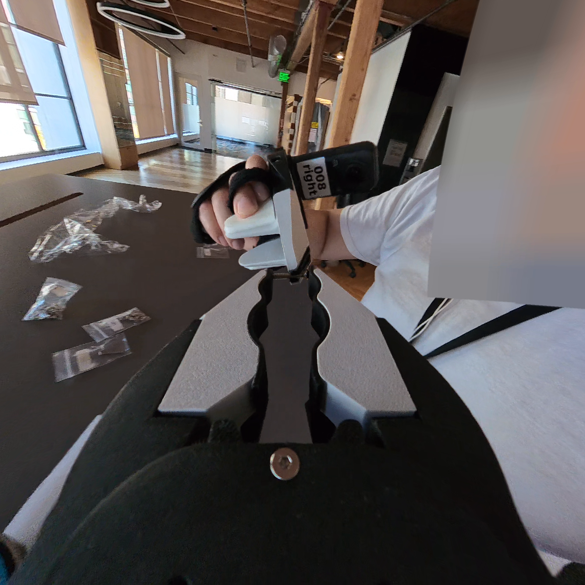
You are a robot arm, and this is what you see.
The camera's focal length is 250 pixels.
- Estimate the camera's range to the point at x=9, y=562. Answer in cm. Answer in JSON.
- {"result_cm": 12.8}
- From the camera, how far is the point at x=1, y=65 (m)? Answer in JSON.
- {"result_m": 3.307}
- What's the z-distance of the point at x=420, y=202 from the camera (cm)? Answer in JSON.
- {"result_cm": 36.5}
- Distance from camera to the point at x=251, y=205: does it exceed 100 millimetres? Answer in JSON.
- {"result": true}
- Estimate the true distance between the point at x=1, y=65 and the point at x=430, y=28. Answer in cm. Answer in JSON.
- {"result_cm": 610.8}
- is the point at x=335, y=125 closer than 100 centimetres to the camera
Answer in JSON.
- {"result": false}
